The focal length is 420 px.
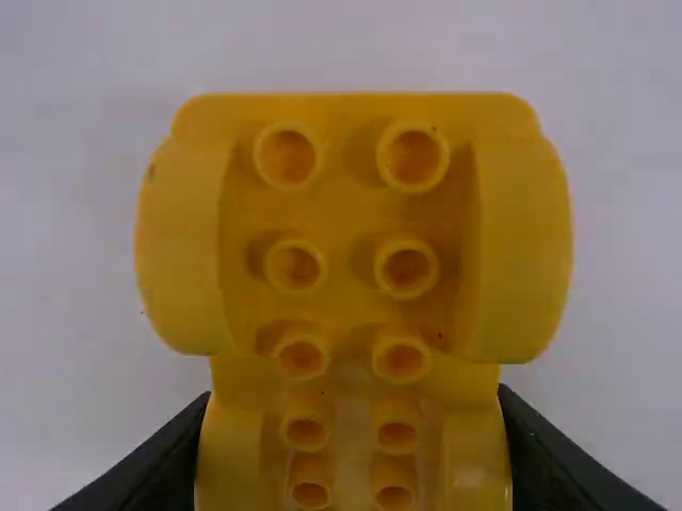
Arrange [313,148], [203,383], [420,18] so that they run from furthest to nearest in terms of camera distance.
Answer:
[203,383] > [420,18] > [313,148]

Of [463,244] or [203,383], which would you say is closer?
[463,244]

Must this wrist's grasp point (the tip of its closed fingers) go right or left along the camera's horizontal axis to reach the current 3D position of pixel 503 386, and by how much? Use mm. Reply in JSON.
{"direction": "right", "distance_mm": 31}

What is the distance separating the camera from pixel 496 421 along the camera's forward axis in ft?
0.243

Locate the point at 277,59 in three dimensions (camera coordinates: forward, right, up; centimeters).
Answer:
(10.4, -1.8, 5.0)

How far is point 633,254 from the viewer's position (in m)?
0.108

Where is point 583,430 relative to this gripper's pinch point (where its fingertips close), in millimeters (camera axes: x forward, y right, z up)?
(25, 67, -15)

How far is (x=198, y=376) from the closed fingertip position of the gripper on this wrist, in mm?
55

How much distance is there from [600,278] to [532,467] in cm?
6.2

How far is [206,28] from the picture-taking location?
0.104 m

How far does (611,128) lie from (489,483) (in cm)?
8.7

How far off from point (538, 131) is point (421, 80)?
0.049m

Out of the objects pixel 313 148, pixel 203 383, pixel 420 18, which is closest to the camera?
pixel 313 148

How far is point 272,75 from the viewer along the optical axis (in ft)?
0.344

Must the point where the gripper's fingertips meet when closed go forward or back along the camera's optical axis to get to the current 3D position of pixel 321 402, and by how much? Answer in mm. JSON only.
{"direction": "back", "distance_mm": 20}

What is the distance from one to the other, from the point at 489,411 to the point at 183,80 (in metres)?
0.105

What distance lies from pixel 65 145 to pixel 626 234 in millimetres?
152

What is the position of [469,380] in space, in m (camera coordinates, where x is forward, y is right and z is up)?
(0.073, 0.021, -0.021)

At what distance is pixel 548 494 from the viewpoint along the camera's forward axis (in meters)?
0.064

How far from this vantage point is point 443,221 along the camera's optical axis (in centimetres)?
6.3

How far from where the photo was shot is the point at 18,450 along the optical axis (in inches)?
5.36

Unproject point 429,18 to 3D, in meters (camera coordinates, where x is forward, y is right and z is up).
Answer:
(0.099, 0.019, 0.058)

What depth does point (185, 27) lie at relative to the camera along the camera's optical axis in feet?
0.341

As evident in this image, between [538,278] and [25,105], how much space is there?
13.4cm

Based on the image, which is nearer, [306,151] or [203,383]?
[306,151]

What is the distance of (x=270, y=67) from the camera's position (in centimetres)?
10.4

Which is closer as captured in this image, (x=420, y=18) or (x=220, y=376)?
(x=220, y=376)
